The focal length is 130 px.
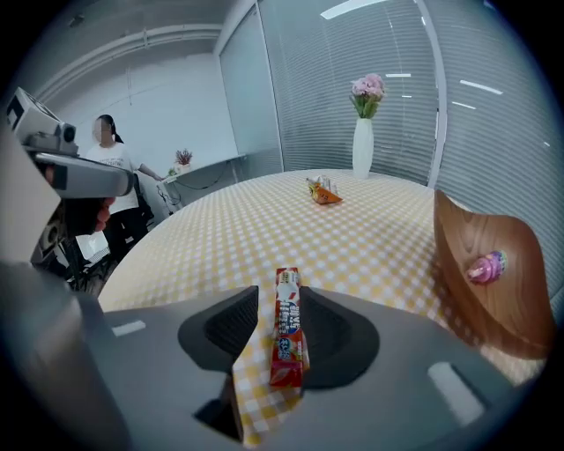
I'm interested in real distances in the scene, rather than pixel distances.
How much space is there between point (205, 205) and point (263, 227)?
262 millimetres

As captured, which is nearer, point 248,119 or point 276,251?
point 276,251

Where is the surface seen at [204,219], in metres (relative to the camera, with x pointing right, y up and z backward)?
(-0.194, 0.012, -0.312)

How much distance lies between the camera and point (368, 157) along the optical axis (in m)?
0.379

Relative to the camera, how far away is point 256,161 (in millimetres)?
1504

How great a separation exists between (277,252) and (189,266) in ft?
0.471

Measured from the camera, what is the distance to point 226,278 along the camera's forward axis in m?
0.162

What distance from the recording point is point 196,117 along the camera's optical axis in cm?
132.0

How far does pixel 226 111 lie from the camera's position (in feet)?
4.850

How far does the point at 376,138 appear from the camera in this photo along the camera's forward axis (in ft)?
1.671

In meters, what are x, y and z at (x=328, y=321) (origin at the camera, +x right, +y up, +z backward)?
(0.029, -0.060, -0.068)

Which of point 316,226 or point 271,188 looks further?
point 271,188

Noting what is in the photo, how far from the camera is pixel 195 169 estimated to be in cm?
139.3

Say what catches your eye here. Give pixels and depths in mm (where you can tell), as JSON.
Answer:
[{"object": "red candy stick", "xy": [289, 339], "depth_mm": 90}, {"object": "person", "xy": [122, 154]}]

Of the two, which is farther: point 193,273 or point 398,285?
point 193,273

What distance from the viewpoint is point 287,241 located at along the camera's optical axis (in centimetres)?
20.9

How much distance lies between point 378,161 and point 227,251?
2.555ft

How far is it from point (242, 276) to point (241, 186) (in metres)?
0.419
